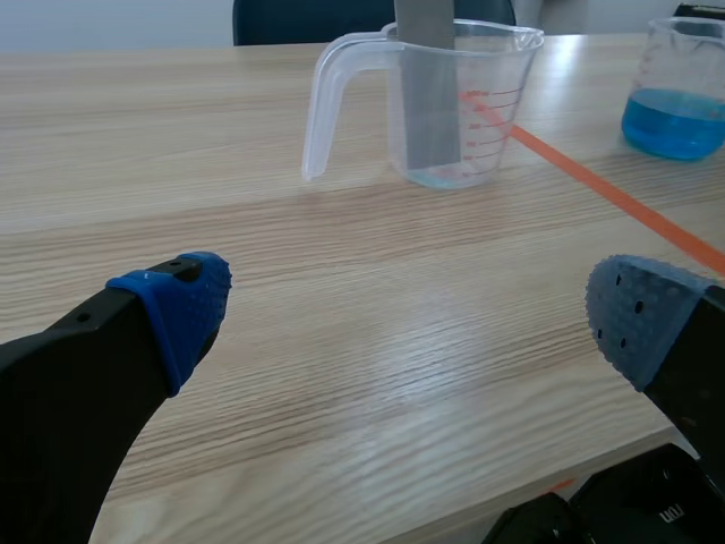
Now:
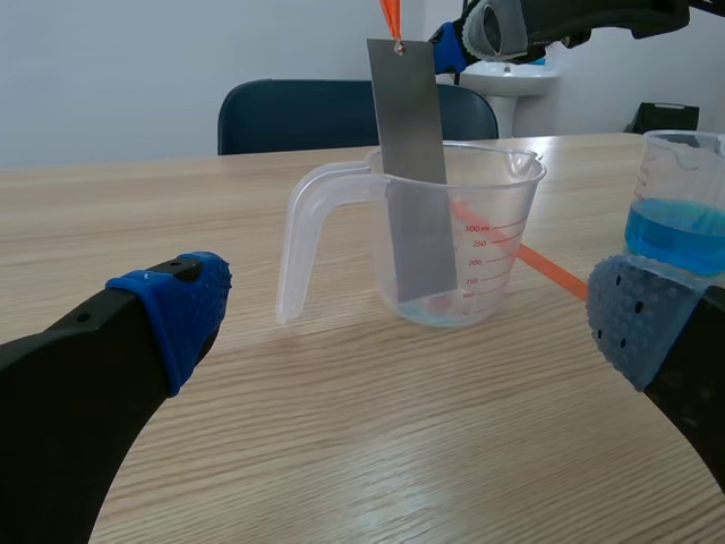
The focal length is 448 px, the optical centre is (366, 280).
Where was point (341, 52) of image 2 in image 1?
out of view
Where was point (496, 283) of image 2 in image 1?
[493, 150]
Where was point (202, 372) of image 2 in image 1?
[241, 215]
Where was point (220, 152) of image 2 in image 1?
[235, 43]
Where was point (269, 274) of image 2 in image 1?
[293, 147]
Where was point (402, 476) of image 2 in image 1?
[406, 284]
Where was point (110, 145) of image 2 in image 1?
[115, 40]
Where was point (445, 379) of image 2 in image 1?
[445, 225]
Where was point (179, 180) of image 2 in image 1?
[200, 67]
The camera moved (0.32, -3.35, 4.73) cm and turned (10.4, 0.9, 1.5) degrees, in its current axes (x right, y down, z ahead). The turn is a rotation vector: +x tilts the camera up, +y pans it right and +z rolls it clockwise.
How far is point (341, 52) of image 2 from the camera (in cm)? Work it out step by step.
Same point in image 1: out of view, so can't triangulate
Depth: about 171.3 cm
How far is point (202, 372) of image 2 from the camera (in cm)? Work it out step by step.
Same point in image 1: (241, 215)
Lens distortion: small
With the camera's turn undone = (241, 215) rotated by (-10.4, -0.9, -1.5) degrees = (234, 300)
Parallax in y = 300 - 372 = -72 px
Pixels from centre = 300 - 280 = 20 px
Depth = (focal length * move down - pixels from centre * move ahead) / parallax = (448 * (-3.35) - 20 * 4.73) / (-72) = (-1500.8 - 94.6) / (-72) = -1595.4 / (-72) = 22.2 cm
